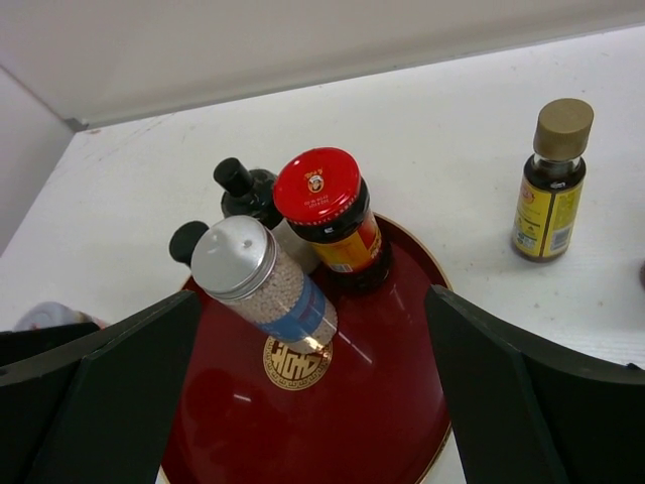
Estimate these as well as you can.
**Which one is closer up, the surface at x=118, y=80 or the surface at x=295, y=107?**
surface at x=295, y=107

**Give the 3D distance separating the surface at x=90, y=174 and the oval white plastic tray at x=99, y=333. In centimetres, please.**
No oval white plastic tray visible.

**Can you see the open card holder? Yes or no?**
No.

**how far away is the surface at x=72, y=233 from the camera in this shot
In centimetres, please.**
59.8

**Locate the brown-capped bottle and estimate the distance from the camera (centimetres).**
x=549, y=188, 25.9 cm

